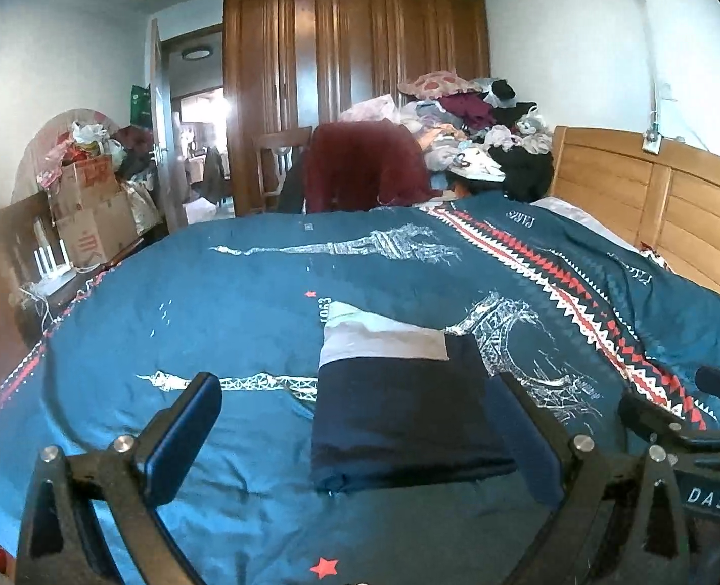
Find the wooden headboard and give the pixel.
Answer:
(660, 202)

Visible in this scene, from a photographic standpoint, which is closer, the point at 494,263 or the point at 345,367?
the point at 345,367

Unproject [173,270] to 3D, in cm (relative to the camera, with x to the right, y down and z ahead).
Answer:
(-55.3, -6.7, 80.2)

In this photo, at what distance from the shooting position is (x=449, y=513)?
0.919 ft

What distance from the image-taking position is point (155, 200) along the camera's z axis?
1984mm

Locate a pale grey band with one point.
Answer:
(383, 340)

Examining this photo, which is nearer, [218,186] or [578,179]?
[578,179]

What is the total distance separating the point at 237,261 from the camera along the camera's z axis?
0.86 metres

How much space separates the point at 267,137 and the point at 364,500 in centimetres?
214.1

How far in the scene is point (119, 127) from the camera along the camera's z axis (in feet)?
5.41

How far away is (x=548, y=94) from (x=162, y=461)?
204.8 cm

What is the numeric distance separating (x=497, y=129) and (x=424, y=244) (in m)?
1.08

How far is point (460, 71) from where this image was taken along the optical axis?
1.80 meters

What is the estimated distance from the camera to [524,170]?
4.376 feet

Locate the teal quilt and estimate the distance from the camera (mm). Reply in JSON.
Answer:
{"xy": [214, 313], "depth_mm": 636}

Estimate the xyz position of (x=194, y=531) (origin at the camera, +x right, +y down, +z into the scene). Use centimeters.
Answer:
(-18.4, 27.2, 23.4)

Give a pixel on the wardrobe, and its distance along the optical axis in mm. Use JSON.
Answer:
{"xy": [351, 72], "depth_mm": 1755}

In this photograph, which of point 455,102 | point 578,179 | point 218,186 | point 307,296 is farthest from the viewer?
point 218,186

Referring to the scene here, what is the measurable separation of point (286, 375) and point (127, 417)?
0.29m

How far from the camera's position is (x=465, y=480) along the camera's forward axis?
12.43 inches

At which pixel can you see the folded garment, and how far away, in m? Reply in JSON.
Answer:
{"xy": [397, 410], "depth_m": 0.394}

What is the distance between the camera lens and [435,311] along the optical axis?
0.65 m
